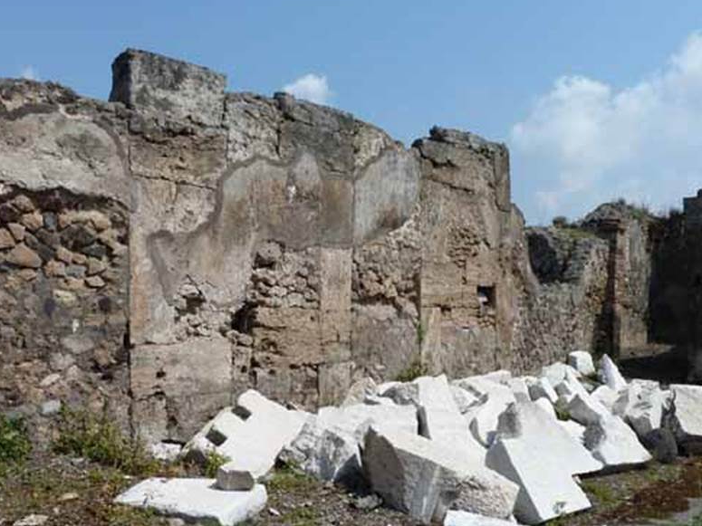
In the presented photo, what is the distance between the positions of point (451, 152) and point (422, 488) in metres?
4.39

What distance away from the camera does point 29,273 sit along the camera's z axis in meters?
4.76

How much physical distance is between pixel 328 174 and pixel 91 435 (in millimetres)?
2782

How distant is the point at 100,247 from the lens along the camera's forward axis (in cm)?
509

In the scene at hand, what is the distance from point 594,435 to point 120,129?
13.3 feet

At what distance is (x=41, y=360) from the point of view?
481 centimetres

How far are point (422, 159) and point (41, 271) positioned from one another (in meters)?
3.91

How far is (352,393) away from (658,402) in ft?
9.14

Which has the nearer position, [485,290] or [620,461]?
[620,461]

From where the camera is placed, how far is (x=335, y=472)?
491 cm

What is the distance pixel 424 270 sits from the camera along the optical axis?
770 centimetres

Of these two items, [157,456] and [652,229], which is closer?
[157,456]

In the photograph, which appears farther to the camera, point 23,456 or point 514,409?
point 514,409

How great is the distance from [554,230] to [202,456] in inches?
342

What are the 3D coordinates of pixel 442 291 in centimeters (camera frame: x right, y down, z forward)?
(86, 27, 795)

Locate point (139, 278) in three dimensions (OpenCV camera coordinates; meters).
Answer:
(-1.31, 0.10, 5.26)

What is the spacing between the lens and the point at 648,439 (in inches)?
268

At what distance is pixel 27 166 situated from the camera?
4.73 m

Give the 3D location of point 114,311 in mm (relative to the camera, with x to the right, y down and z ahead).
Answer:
(-1438, 297, 5138)

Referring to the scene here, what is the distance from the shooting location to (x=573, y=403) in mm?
7200

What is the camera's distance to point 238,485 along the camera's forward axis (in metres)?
4.27

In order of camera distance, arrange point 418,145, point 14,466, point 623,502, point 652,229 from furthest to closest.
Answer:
1. point 652,229
2. point 418,145
3. point 623,502
4. point 14,466

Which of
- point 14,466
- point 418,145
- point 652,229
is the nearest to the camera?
point 14,466
